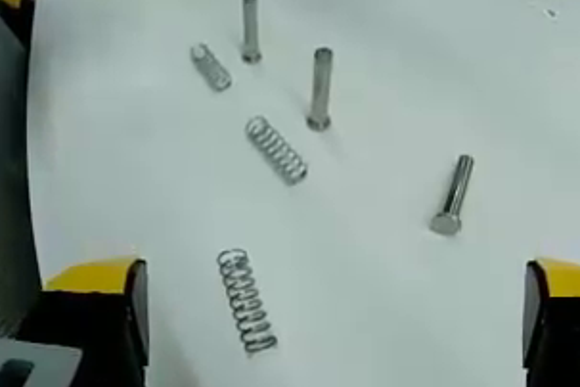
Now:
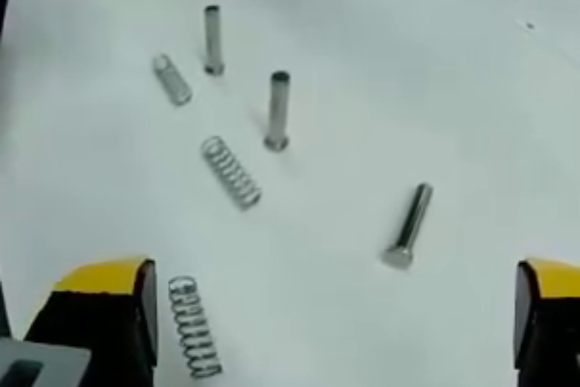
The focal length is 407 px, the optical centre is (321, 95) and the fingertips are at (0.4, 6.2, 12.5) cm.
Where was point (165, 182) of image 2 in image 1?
[210, 162]
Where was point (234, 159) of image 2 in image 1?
[279, 137]
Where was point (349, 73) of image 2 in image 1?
[383, 58]
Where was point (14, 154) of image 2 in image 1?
[53, 144]
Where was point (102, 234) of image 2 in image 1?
[146, 218]
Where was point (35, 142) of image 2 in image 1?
[74, 131]
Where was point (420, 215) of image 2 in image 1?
[464, 184]
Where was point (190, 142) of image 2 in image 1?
[233, 123]
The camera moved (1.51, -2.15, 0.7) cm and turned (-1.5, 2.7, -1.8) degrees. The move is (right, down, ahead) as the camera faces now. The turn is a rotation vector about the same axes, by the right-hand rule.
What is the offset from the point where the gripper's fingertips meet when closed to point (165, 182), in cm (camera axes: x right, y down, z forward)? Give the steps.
Match in image 1: (210, 162)
Lens distortion: too large to triangulate
Estimated depth ~ 24.0 cm
Right of the camera ~ -9.8 cm
Down from the camera ~ 5.5 cm
From the fingertips = (right, down, depth) - fingertips = (-9.8, 5.5, 24.0) - (0.4, 6.2, 12.5) = (-10.2, -0.7, 11.5) cm
Between the fingers? no
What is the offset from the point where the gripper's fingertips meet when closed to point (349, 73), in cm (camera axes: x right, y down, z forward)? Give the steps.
Match in image 1: (383, 58)
Lens distortion: small
Without the rotation = (383, 58) rotated by (1.5, -2.7, 1.8) degrees = (365, 49)
Shift in y = 49 - 73 = -24 px
Pixels from centre = 49 - 95 = -46 px
Depth = (focal length * move down - pixels from centre * move ahead) / shift = (407 * (-2.15) - (-46) * 0.7) / (-24) = (-875.05 - (-32.2)) / (-24) = -842.85 / (-24) = 35.1 cm
Right of the camera = (x - centre x) * depth / focal length = (349 - 321) * 35.1 / 407 = 2.4 cm
Down from the camera = (y - centre y) * depth / focal length = (73 - 95) * 35.1 / 407 = -1.9 cm
From the fingertips = (right, down, depth) - fingertips = (2.4, -1.9, 35.1) - (0.4, 6.2, 12.5) = (2.0, -8.1, 22.6) cm
Between the fingers? no
